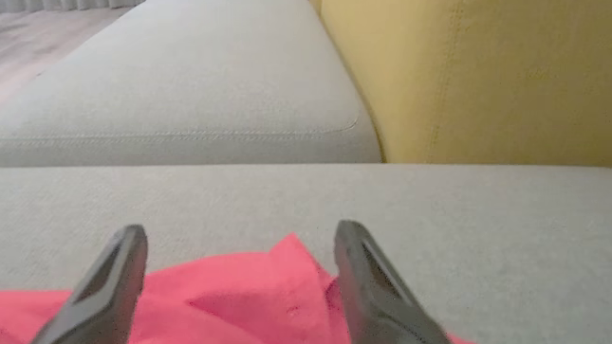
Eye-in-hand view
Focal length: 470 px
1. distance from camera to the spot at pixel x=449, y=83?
Maybe 52.6cm.
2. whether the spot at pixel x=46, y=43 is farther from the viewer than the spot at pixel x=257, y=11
Yes.
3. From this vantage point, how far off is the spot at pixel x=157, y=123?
58.1cm from the camera.
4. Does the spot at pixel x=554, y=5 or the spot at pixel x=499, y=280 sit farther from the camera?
The spot at pixel x=554, y=5.
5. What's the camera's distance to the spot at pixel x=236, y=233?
Roughly 30.4cm.
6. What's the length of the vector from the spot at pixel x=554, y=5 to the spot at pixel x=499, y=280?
Close to 31.5cm.
